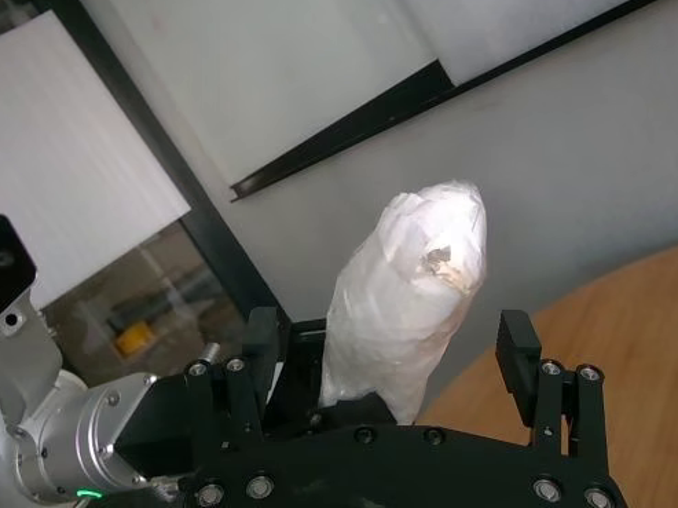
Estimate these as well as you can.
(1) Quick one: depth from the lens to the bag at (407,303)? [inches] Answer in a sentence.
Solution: The bag at (407,303) is at a depth of 6.8 in.
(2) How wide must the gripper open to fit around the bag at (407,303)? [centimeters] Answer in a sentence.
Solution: For the bag at (407,303), the width is 4.4 cm.
